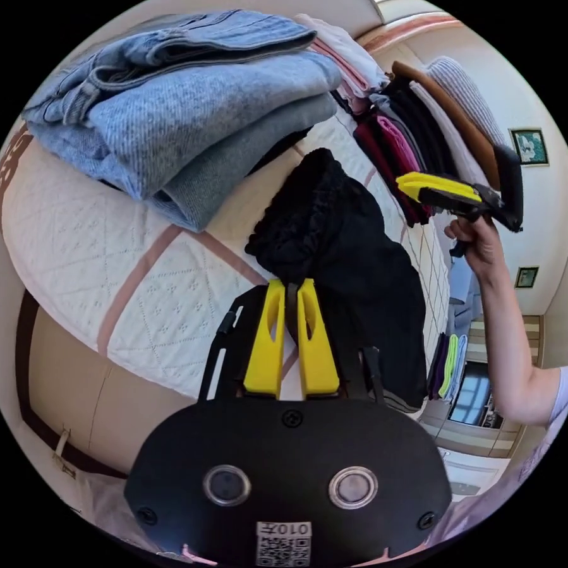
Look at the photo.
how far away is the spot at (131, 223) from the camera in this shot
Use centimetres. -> About 11.5 cm.
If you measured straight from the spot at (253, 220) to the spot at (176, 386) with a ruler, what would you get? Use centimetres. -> About 18.7 cm.
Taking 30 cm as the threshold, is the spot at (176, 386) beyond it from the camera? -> No.
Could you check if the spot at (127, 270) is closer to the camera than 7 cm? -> No.
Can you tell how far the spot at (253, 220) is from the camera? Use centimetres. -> About 18.1 cm.
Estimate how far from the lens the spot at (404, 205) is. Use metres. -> About 0.398 m.
